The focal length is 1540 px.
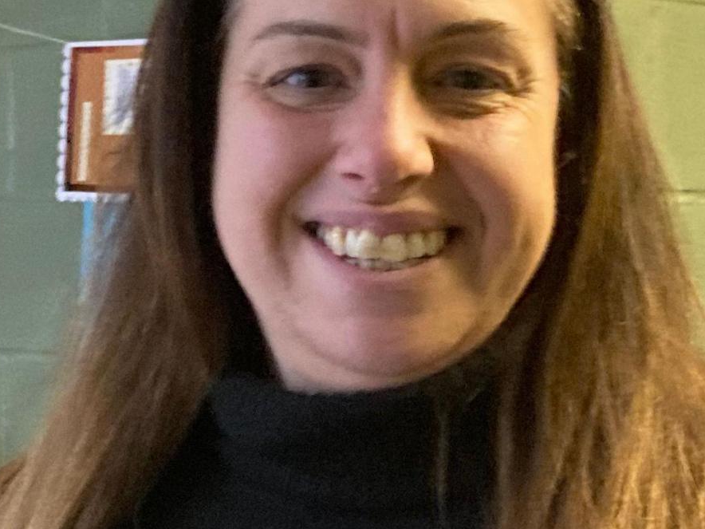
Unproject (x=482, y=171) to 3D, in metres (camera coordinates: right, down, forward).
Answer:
(0.08, -0.06, 0.96)

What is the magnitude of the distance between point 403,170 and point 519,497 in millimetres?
216

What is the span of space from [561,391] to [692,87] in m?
0.73

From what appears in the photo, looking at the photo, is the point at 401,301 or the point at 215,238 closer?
the point at 401,301

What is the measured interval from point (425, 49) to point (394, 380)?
0.71ft

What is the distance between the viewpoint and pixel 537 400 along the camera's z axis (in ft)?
3.24

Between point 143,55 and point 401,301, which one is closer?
point 401,301

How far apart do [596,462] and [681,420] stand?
0.20 ft

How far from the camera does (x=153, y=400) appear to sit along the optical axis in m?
1.15

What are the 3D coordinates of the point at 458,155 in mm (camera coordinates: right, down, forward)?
(66, -67, 960)

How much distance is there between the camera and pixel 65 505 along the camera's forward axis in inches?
43.2

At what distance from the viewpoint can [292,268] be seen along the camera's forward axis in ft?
3.35

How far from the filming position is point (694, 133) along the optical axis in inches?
64.0

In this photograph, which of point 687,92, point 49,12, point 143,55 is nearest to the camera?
point 143,55

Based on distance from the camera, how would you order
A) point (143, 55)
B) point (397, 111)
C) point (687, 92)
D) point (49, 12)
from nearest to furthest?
point (397, 111) < point (143, 55) < point (687, 92) < point (49, 12)

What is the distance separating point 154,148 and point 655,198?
37cm

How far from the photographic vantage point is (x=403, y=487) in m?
0.99

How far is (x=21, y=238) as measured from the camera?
2162 mm

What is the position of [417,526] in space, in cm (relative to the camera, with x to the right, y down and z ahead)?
(4, 17, 99)

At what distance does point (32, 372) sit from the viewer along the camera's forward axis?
2.16 metres

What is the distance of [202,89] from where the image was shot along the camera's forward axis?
3.74 feet

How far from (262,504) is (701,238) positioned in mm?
753

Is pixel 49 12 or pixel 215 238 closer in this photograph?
pixel 215 238
